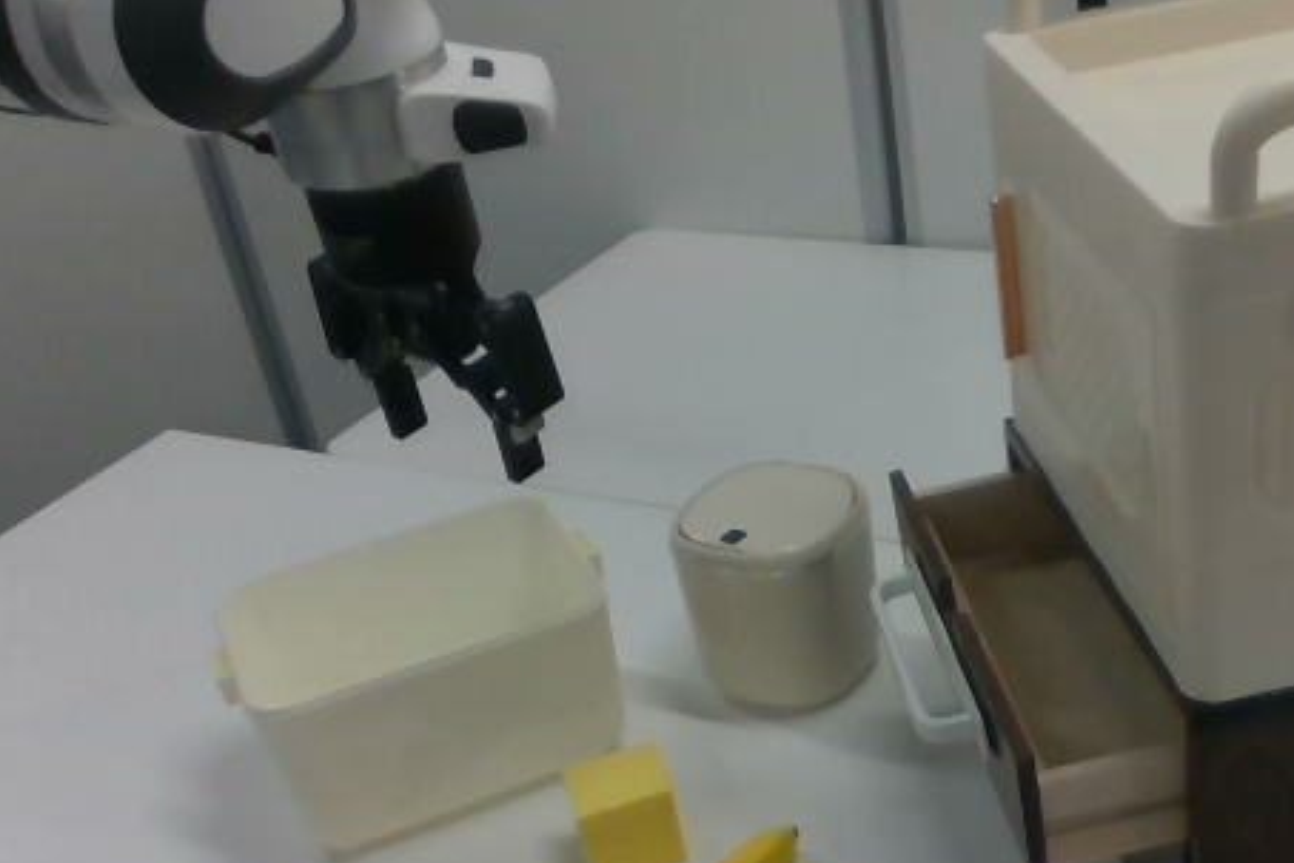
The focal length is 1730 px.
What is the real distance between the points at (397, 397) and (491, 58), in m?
0.201
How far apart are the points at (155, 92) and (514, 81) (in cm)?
17.5
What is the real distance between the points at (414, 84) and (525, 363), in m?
0.139
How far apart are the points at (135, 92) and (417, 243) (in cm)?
16.4
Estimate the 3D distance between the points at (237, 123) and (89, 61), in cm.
5.9
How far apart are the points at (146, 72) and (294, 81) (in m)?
0.063
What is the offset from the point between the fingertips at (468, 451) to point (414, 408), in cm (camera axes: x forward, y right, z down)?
1.8, -3.4, -2.5
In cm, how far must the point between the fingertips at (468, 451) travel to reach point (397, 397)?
5.0
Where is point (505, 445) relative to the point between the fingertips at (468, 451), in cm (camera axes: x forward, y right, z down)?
-4.7, 2.9, 0.2
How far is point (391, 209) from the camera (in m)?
0.804
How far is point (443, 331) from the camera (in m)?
0.857
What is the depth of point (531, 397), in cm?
85.5
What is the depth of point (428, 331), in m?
0.855
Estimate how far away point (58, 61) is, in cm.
68.2
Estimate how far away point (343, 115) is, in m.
0.768
